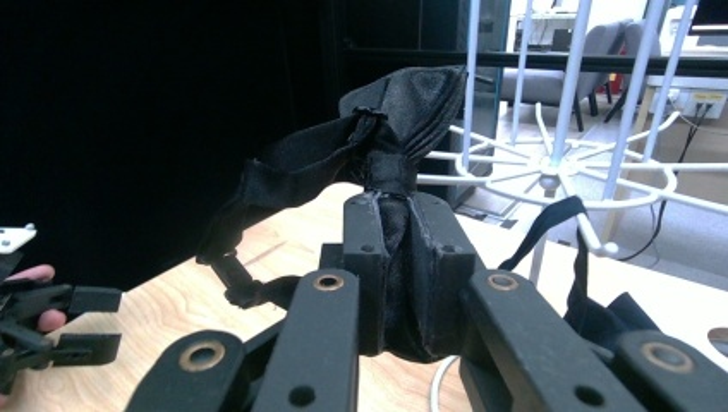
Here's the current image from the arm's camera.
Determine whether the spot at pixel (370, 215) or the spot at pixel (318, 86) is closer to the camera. The spot at pixel (370, 215).
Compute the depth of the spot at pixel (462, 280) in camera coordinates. 3.0 inches.
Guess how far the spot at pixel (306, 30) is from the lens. 53.5 inches.
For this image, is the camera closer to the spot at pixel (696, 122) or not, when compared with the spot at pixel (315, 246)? No.
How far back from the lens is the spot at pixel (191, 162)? 44.6 inches.
